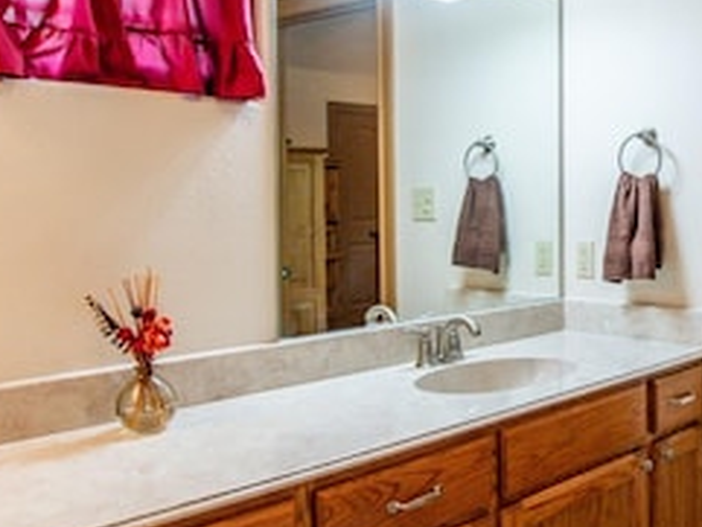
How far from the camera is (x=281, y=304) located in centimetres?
204

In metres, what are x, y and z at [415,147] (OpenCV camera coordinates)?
(0.18, -0.31, 2.36)

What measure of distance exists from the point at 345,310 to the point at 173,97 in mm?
621

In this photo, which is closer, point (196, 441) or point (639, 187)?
point (196, 441)

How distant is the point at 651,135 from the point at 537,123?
1.19ft

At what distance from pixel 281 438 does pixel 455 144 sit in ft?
3.76

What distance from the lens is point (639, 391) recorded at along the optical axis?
2009 millimetres

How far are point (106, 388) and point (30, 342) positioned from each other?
15 cm

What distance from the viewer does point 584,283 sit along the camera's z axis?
2.58 metres

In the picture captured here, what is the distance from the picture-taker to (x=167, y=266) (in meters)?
1.89

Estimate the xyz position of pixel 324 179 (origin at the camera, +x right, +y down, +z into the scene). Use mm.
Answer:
(-48, -201, 2145)

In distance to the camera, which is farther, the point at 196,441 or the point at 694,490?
the point at 694,490

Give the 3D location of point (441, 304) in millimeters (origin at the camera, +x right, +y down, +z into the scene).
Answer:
(254, 111, 2393)

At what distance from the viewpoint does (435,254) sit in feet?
7.87

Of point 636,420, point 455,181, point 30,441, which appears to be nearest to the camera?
point 30,441

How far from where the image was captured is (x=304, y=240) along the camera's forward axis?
6.87 feet

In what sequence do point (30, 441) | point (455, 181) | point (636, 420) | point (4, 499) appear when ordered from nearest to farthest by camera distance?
1. point (4, 499)
2. point (30, 441)
3. point (636, 420)
4. point (455, 181)

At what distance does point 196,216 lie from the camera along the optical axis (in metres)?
1.93

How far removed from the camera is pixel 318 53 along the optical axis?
2.12 m

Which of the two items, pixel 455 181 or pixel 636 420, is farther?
pixel 455 181

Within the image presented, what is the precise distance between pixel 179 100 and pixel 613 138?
1226mm

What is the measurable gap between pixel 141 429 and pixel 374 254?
771mm

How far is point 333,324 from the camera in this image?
84.3 inches
